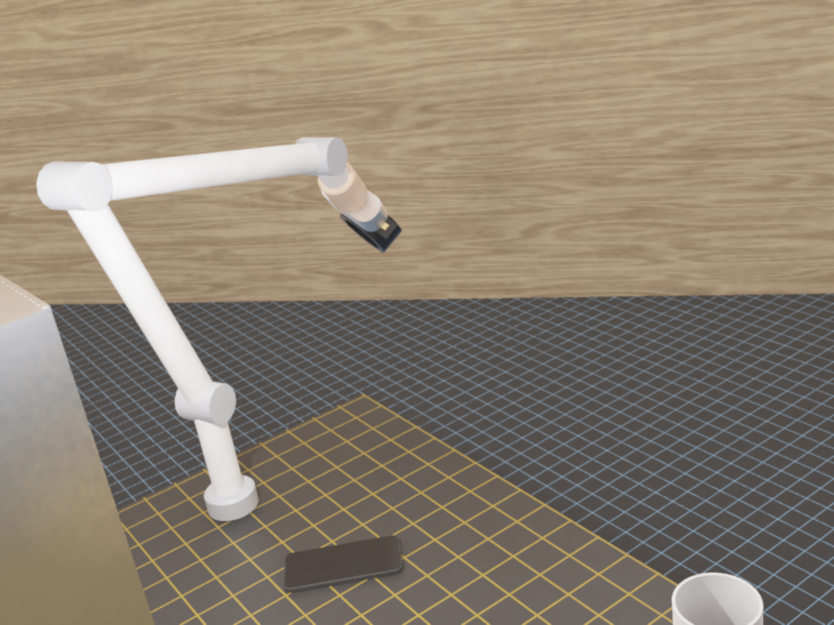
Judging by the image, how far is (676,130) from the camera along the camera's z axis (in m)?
3.174

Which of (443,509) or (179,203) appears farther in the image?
(179,203)

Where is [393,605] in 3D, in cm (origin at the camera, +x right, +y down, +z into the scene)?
(-2.8, 35.7, 121.2)

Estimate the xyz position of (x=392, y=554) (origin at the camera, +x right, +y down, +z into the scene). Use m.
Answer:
(-0.031, 0.313, 1.288)

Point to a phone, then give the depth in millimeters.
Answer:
(342, 564), 1285 millimeters

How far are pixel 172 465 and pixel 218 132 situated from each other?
1327 millimetres

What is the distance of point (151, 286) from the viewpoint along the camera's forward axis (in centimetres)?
123.9

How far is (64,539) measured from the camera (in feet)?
3.427

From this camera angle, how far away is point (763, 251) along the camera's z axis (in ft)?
10.728

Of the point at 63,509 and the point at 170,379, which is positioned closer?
the point at 63,509

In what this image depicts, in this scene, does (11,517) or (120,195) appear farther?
(120,195)

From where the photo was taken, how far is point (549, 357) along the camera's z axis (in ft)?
10.335

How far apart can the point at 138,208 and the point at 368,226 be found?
2486mm

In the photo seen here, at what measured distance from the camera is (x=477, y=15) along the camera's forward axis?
3.186 meters

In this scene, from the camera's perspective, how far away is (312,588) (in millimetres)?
1259

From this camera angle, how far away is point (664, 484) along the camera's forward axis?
2.470 meters

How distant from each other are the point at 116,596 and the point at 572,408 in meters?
1.916

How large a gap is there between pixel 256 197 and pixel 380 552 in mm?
2581
